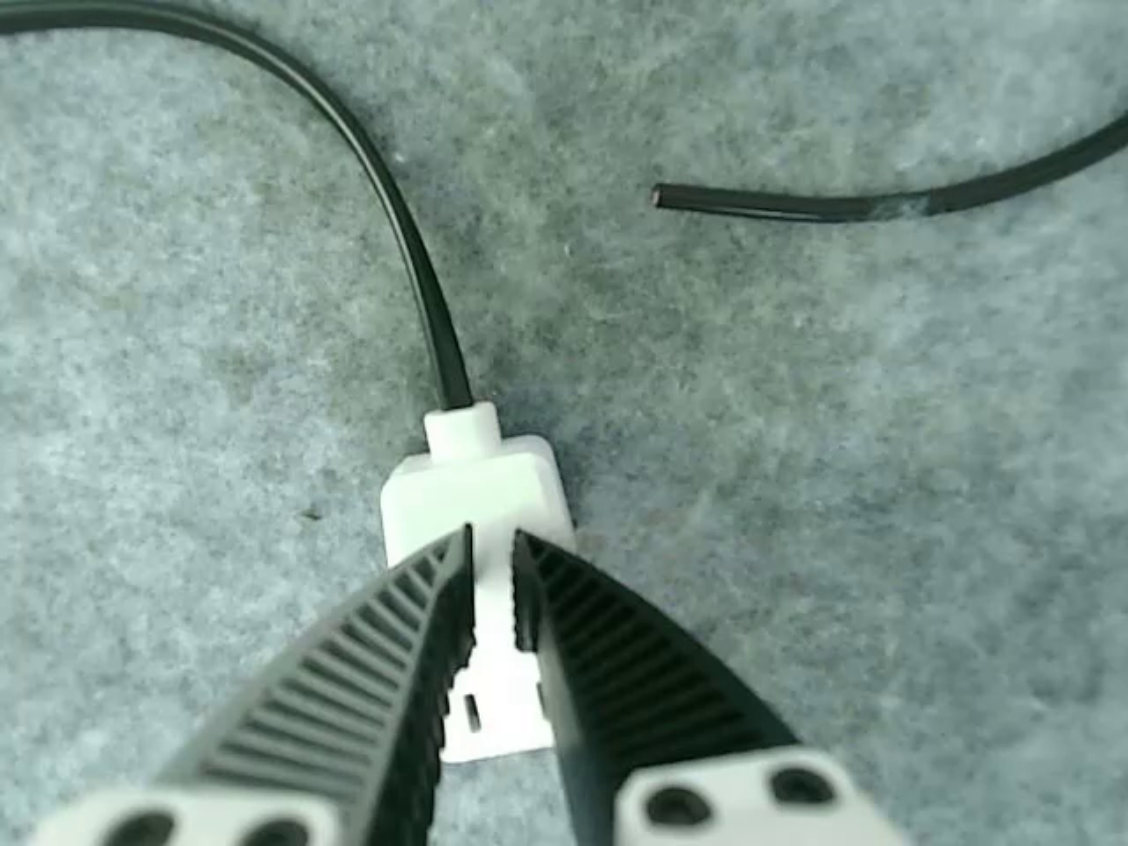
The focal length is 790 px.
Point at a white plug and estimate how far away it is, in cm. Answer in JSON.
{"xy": [499, 485], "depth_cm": 11.8}
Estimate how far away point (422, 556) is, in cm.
10.9
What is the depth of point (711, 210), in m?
0.115
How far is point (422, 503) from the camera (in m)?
0.119
